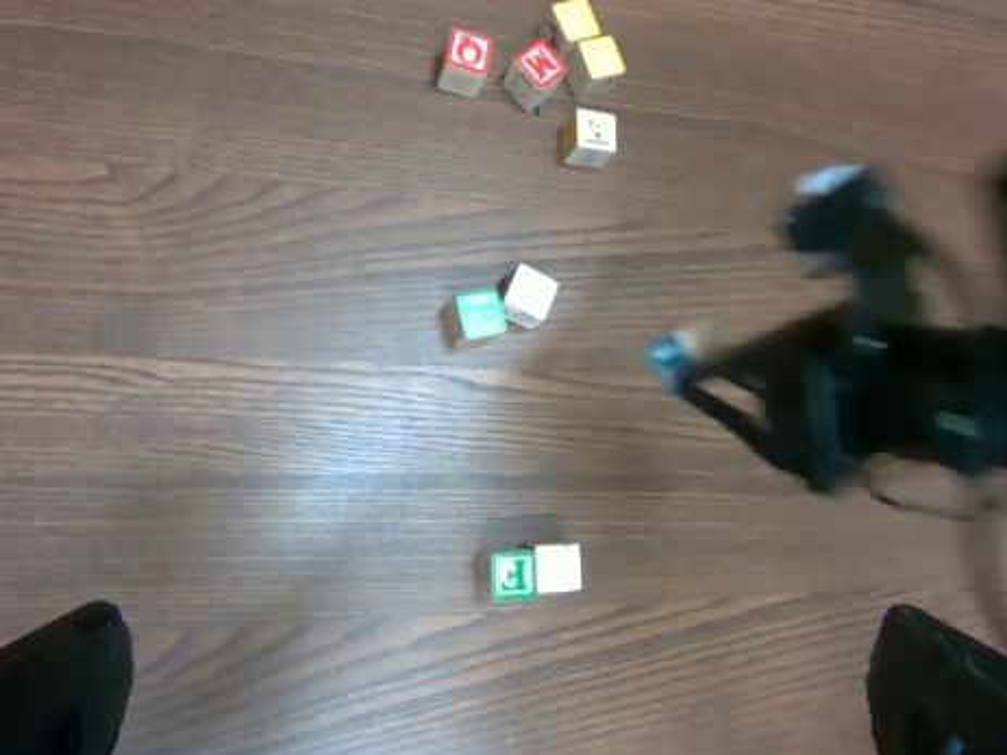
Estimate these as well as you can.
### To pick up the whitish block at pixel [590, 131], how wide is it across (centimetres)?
3.9 cm.

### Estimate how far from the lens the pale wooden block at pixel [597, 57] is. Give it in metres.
0.517 m.

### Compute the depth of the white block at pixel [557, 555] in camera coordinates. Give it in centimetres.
45.5 cm.

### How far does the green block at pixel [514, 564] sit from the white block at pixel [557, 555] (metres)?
0.030 m.

